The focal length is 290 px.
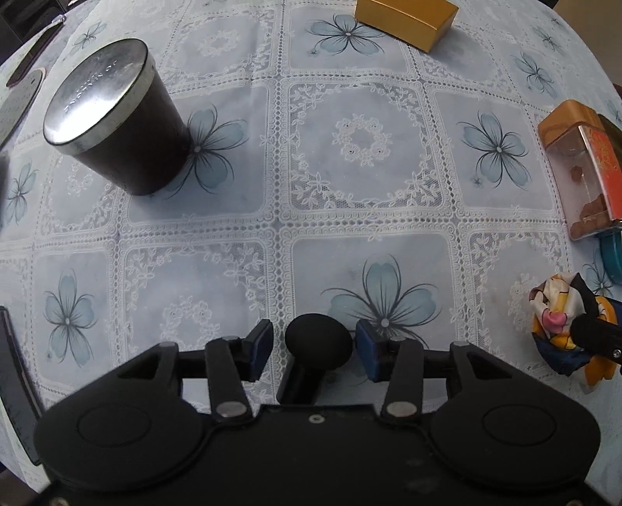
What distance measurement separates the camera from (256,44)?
0.225m

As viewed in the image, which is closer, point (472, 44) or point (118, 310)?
point (118, 310)

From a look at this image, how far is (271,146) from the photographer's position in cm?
20.4

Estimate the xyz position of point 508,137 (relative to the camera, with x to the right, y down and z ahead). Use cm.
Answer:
(18.1, -11.3, 21.7)

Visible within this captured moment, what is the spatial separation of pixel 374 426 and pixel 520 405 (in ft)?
0.124

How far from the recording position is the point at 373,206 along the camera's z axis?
0.650 feet

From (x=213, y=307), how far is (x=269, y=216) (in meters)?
0.071

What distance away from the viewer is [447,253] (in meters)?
0.194

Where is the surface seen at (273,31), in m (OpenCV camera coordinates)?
(-0.046, -0.229, 0.229)

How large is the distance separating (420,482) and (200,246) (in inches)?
7.35

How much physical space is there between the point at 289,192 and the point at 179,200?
0.269 feet

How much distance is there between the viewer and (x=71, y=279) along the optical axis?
0.180 m

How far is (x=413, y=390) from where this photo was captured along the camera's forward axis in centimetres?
6.9

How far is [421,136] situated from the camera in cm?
21.1

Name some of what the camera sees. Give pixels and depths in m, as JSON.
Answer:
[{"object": "dark lidded cup", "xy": [117, 121], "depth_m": 0.112}]

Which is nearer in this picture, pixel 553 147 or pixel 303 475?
pixel 303 475

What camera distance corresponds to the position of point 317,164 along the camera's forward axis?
0.203m

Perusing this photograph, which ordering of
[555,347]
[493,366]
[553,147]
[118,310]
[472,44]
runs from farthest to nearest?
[472,44], [553,147], [118,310], [555,347], [493,366]
